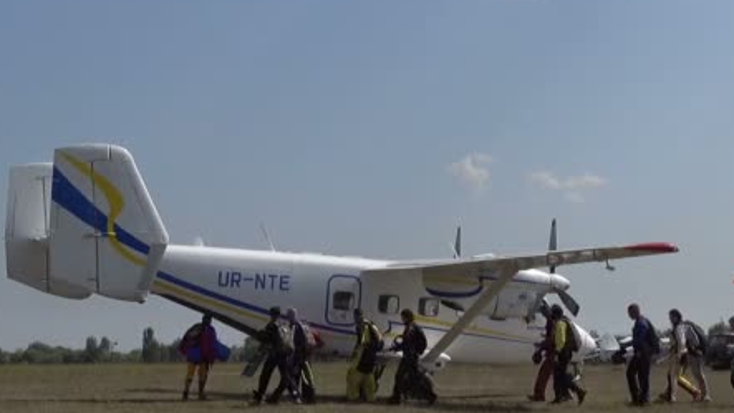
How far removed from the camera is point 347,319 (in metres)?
22.6

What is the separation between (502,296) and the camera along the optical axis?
77.4ft

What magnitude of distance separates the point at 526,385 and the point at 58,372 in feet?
51.6

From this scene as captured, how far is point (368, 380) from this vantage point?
1983 centimetres

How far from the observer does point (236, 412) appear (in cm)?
1660

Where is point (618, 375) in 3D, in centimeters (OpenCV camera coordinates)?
(871, 584, 3797)

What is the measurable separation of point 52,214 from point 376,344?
6101 mm

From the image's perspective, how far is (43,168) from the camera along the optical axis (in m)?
20.1

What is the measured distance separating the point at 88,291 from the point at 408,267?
6457 mm

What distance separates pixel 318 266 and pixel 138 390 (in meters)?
5.01

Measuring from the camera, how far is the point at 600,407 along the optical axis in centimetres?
1885

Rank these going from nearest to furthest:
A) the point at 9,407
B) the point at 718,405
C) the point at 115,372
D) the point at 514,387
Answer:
the point at 9,407, the point at 718,405, the point at 514,387, the point at 115,372

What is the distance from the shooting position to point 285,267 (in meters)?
22.3

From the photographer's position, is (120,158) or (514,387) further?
(514,387)

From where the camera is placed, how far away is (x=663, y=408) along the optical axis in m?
18.5

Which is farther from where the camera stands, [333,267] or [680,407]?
[333,267]

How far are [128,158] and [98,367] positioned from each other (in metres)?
27.1

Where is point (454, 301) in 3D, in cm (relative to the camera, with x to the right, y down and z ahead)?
(186, 200, 2324)

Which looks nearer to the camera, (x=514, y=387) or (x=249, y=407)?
(x=249, y=407)

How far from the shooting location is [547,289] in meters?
24.0

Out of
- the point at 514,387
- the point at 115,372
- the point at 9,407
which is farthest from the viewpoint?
the point at 115,372

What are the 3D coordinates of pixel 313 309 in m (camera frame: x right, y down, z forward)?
(-1.08, 2.09, 22.37)

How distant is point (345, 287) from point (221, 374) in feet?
48.0
